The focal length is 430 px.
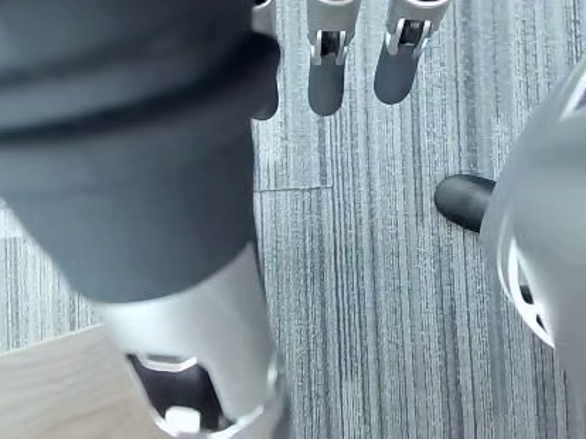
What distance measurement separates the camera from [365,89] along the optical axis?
0.591 m

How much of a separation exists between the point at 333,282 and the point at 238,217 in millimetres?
557

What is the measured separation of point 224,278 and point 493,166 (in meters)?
0.553

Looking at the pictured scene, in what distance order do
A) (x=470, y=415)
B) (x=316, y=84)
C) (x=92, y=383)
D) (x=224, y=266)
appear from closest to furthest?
1. (x=224, y=266)
2. (x=316, y=84)
3. (x=92, y=383)
4. (x=470, y=415)

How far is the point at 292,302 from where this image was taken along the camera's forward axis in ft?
2.053

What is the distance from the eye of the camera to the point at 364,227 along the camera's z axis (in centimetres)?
59.4

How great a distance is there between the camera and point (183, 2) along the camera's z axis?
0.037 m

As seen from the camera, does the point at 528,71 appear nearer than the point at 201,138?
No

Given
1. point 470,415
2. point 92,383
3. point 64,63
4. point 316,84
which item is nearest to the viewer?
point 64,63

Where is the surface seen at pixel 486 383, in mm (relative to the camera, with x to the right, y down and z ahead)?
(242, 205, 554)

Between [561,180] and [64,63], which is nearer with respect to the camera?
[64,63]

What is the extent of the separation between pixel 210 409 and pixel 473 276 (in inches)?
20.90

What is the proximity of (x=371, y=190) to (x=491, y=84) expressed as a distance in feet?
0.654

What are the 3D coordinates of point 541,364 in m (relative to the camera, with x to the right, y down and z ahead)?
(0.300, 0.175, 0.536)

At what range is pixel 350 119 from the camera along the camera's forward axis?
0.598 metres

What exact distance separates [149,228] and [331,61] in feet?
0.388

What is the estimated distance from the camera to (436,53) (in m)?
0.564

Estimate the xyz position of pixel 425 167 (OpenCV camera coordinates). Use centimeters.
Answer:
(17.4, -6.9, 57.1)

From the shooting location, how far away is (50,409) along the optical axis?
1.426 feet

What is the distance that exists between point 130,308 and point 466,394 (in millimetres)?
592

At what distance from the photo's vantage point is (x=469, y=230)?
558 millimetres

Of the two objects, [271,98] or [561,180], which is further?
[561,180]

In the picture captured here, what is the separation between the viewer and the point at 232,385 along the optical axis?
0.084 m
